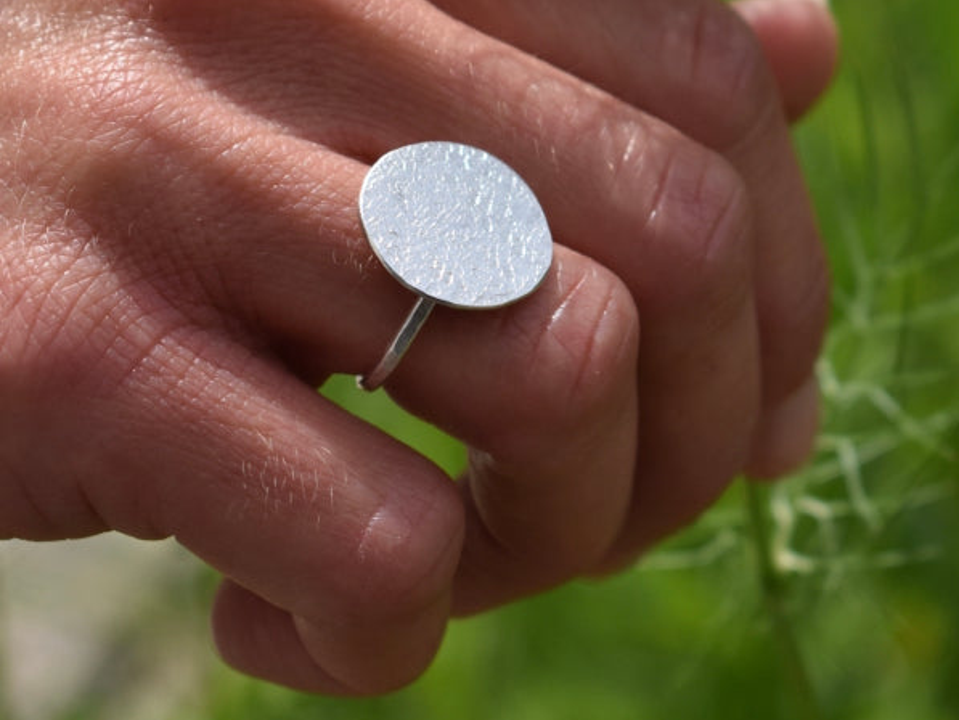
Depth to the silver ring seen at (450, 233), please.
0.254m

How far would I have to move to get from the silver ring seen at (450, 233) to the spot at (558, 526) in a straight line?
0.033m

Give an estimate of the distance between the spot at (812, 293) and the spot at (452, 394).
0.049m

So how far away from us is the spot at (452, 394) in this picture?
0.258m

